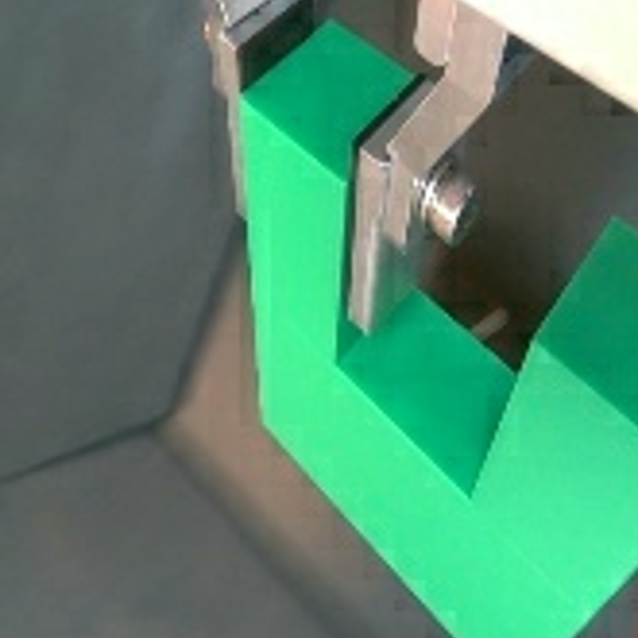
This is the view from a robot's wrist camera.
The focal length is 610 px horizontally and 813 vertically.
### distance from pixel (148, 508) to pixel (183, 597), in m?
My estimate is 0.068 meters.

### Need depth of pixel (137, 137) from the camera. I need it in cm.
Somewhere near 45.1 centimeters.

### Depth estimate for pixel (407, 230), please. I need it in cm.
Depth: 11.9 centimeters.

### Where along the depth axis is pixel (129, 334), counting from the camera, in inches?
Maybe 19.5 inches.

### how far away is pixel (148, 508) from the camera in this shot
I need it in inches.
19.8 inches from the camera.

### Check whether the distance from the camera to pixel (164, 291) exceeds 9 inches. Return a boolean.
true

